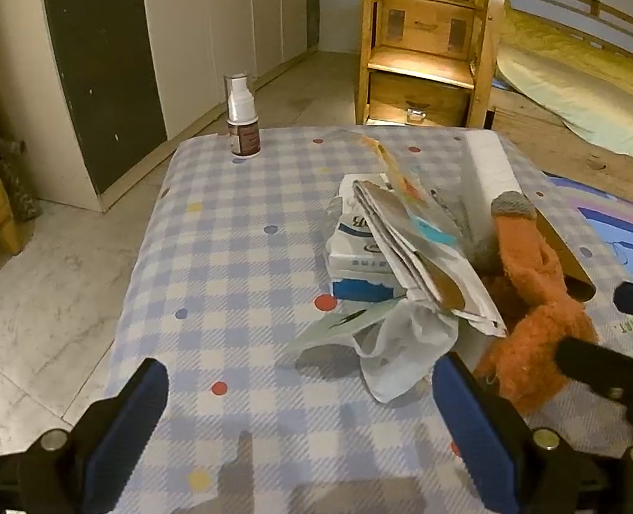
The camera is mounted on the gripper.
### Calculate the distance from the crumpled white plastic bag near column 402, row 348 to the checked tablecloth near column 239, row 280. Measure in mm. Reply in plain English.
The direct distance between the crumpled white plastic bag near column 402, row 348 and the checked tablecloth near column 239, row 280 works out to 139 millimeters.

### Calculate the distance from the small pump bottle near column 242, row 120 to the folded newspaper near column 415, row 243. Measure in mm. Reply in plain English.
The direct distance between the small pump bottle near column 242, row 120 and the folded newspaper near column 415, row 243 works out to 269 millimeters.

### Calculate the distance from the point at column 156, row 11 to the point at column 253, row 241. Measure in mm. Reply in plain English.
The direct distance between the point at column 156, row 11 and the point at column 253, row 241 works out to 1125 millimeters.

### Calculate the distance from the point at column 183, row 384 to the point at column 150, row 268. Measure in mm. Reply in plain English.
The direct distance between the point at column 183, row 384 and the point at column 150, row 268 works out to 115 millimeters.

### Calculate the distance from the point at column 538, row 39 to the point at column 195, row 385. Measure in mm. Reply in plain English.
The direct distance between the point at column 538, row 39 and the point at column 195, row 385 works out to 2359 millimeters.

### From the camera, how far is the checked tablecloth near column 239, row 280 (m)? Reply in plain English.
The z-distance from the camera to the checked tablecloth near column 239, row 280 is 0.267 meters.

